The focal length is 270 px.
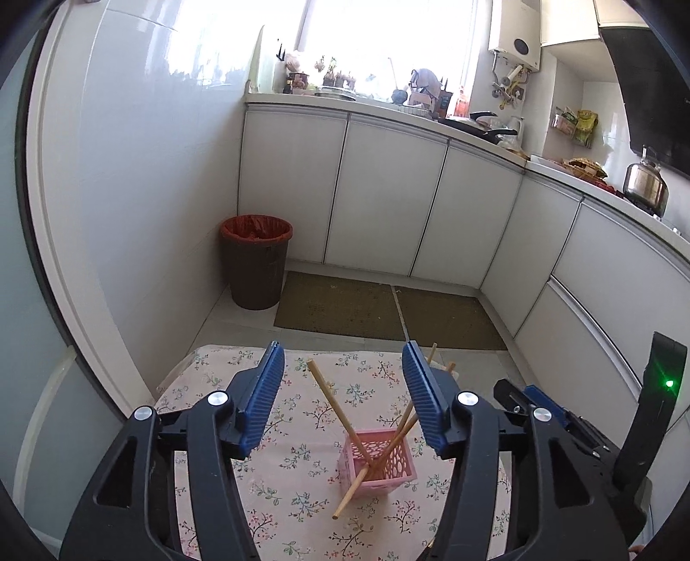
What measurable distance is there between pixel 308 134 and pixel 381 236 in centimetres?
50.9

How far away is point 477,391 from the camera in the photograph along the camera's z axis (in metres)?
0.79

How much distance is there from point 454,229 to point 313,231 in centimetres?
61.0

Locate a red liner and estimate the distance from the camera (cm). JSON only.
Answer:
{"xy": [257, 227], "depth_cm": 98.8}

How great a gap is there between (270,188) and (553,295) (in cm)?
115.0

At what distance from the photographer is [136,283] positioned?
17.18 inches

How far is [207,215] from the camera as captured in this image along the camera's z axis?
755mm

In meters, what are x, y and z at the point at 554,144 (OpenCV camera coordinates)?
(1.187, -0.784, 1.002)

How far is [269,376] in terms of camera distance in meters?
0.10

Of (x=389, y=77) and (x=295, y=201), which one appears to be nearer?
(x=295, y=201)

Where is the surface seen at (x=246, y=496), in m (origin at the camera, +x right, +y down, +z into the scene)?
(-0.133, 0.288, 0.253)

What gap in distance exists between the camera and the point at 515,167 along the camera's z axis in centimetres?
91.1

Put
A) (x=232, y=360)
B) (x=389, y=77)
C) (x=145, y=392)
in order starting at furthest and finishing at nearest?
1. (x=389, y=77)
2. (x=232, y=360)
3. (x=145, y=392)

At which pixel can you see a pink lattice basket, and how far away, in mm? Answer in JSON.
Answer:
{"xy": [380, 458], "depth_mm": 283}

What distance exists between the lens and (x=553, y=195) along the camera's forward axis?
747mm

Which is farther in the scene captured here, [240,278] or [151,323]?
[240,278]

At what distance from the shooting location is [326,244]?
1.13m

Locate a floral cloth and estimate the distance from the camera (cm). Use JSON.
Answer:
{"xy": [302, 496], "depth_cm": 27.1}

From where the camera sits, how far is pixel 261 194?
3.267 feet

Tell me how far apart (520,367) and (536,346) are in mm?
144
